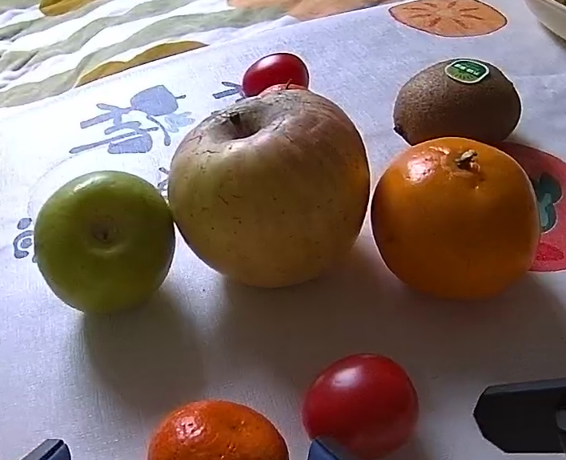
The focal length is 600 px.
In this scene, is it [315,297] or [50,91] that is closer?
[315,297]

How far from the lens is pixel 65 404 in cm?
18.9

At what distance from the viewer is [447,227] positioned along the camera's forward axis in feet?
0.599

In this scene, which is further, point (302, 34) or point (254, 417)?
point (302, 34)

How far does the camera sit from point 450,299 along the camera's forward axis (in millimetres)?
209

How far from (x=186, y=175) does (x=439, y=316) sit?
0.325 feet

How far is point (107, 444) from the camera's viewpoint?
0.177 m

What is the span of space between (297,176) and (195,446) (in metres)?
0.089

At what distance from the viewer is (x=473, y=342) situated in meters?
0.195

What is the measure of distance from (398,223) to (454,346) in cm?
4.6

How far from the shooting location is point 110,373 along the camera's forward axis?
19.7cm

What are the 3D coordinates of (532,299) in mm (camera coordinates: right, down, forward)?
(93, 23, 207)

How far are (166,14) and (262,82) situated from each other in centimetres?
66.6

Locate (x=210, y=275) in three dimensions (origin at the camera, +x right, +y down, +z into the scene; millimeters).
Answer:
(-28, 17, 228)

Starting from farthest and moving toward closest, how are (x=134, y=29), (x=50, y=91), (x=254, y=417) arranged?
(x=134, y=29) → (x=50, y=91) → (x=254, y=417)

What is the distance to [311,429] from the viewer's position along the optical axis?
0.517ft

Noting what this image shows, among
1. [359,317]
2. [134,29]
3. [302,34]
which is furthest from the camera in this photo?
[134,29]

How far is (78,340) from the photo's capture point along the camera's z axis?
0.209m

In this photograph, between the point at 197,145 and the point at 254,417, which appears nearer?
the point at 254,417

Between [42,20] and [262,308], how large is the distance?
3.228ft

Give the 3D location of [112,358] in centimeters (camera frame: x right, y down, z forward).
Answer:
(-6.0, 4.5, 20.2)

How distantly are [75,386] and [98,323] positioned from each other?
2.8cm

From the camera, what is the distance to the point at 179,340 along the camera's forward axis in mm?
206
